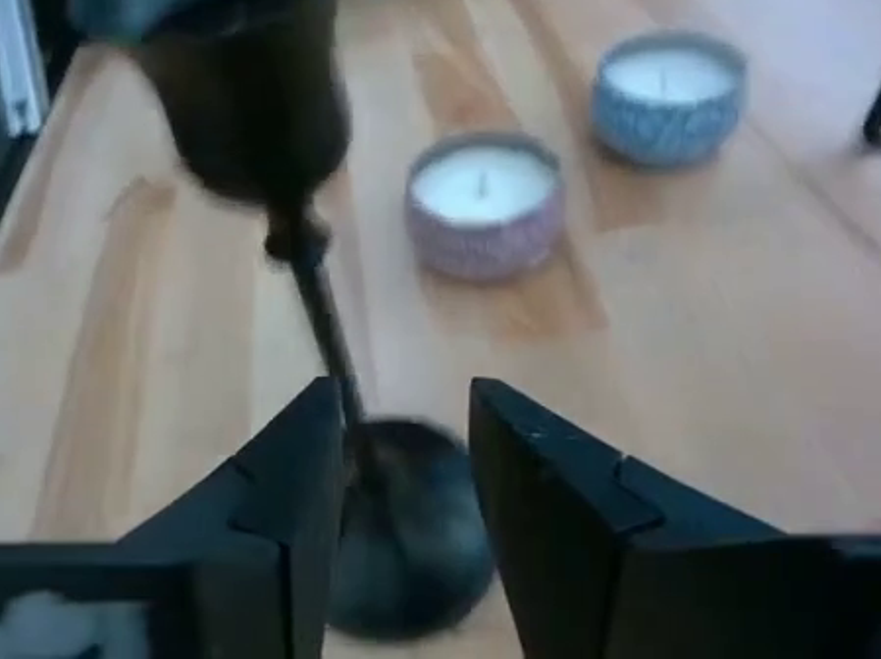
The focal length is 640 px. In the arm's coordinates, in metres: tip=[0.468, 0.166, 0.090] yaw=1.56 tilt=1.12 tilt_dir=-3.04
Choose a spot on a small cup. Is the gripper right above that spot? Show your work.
Small cup: at (256, 89)
Going straight down, the gripper lands at: (468, 594)
Gap right in the image: about -0.009 m
Gap up in the image: about 0.005 m
Image right, in the arm's axes = (cos(yaw), sin(yaw)) = (cos(1.56), sin(1.56)) = (0.011, 1.000)
Image up, in the arm's axes = (-sin(yaw), cos(yaw)) = (-1.000, 0.011)
Move = gap right * image right + gap up * image up = -0.009 * (0.011, 1.000) + 0.005 * (-1.000, 0.011) = (-0.005, -0.009) m
New position = tip + move = (0.468, 0.166) + (-0.005, -0.009) = (0.463, 0.157) m
Length of the move = sqrt((-0.005)^2 + (-0.009)^2) = 0.010 m
Lined up (within 0.02 m)? 0.010 < 0.02, so yes
